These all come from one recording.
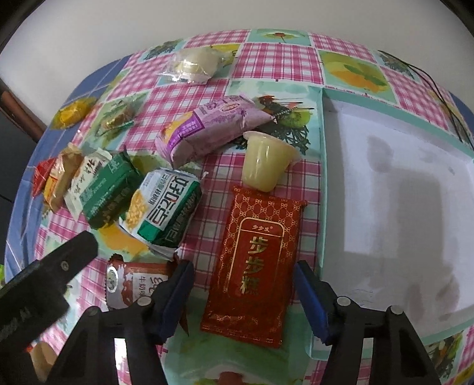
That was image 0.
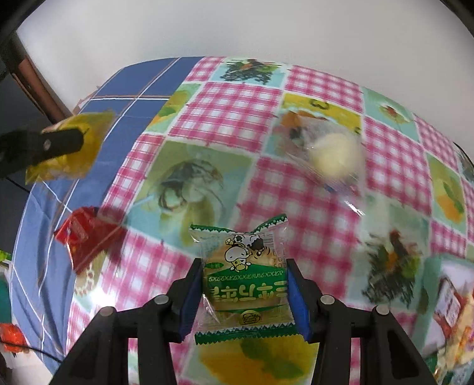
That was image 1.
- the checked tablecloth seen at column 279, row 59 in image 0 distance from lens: 23.7 centimetres
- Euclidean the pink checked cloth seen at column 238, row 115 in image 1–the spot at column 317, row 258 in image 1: 19.1 centimetres
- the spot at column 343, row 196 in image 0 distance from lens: 14.6 centimetres
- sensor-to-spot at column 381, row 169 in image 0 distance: 15.1 centimetres
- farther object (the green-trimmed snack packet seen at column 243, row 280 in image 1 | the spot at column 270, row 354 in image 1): the spot at column 270, row 354 in image 1
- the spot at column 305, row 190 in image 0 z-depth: 15.7 centimetres
